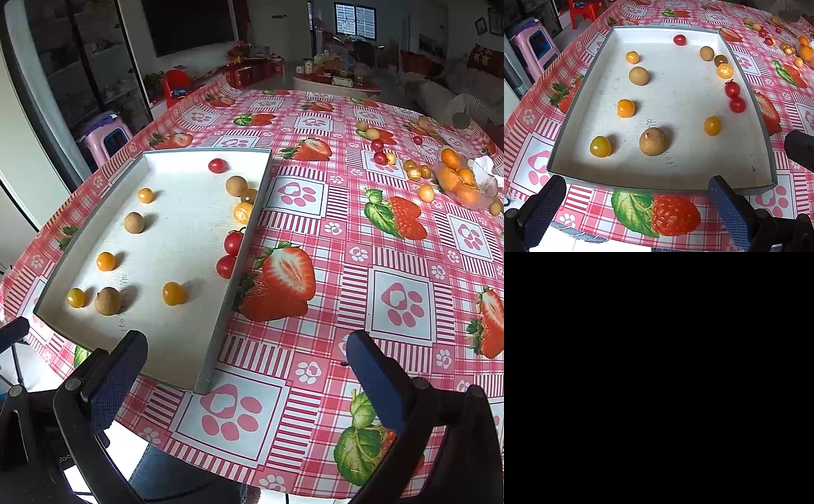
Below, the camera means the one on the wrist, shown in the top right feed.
How far back from the lens is the spot at (580, 244)?
(1) 15.1 inches (2) 23.0 inches
-> (2) 23.0 inches
Measure the table seen at (590, 46) to the spot at (707, 127), straight line.
(1) 18.7 inches (2) 9.7 inches
-> (2) 9.7 inches
Estimate depth: the red chair seen at (582, 6).
(1) 57.9 inches (2) 38.7 inches
-> (1) 57.9 inches
Is the distance from the camera to the purple stool seen at (532, 43) greater than the distance to the table seen at (590, 46)?
(1) Yes (2) No
-> (1) Yes
Compute the norm of the vector from the spot at (612, 143) to the red chair seen at (582, 6).
(1) 55.7 inches (2) 80.3 inches
-> (2) 80.3 inches
Where along the depth axis is the spot at (716, 106), counting from the camera?
(1) 8.4 inches (2) 13.6 inches (3) 5.1 inches
-> (1) 8.4 inches
I'd like the distance from the camera to the spot at (649, 80).
(1) 4.9 inches (2) 9.4 inches
-> (2) 9.4 inches
